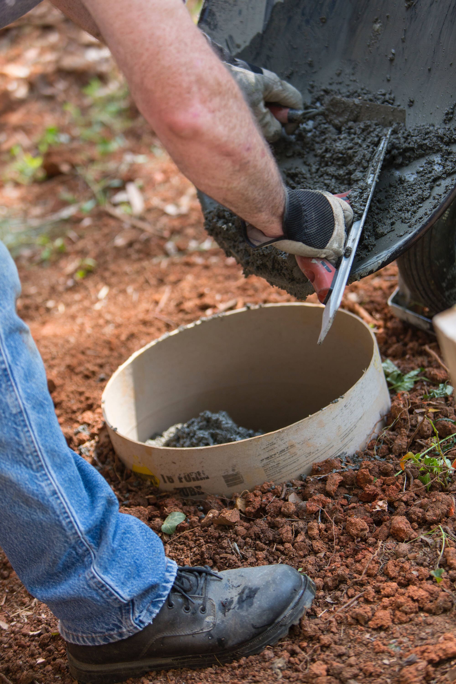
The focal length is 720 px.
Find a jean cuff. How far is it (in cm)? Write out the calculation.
Location: (126, 616)
Edges: (71, 642), (176, 572)
Apparent span = √((176 − 71)² + (642 − 572)²) = 126 px
Physical span ≈ 13.7 cm
Distance = focal length × physical span / apparent span = 720 × 13.7 / 126 = 78.3 cm
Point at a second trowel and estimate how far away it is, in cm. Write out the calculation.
Location: (353, 241)
Edges: (320, 342), (389, 128)
Apparent span = √((389 − 320)² + (342 − 128)²) = 225 px
Physical span ≈ 27.3 cm
Distance = focal length × physical span / apparent span = 720 × 27.3 / 225 = 87.4 cm
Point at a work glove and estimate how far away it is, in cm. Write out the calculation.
Location: (309, 226)
Edges: (244, 237), (351, 218)
Apparent span = √((351 − 244)² + (237 − 218)²) = 109 px
Physical span ≈ 13.1 cm
Distance = focal length × physical span / apparent span = 720 × 13.1 / 109 = 86.5 cm
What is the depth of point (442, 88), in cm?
96.3
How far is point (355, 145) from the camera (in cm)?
103.8
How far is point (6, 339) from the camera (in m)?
0.721
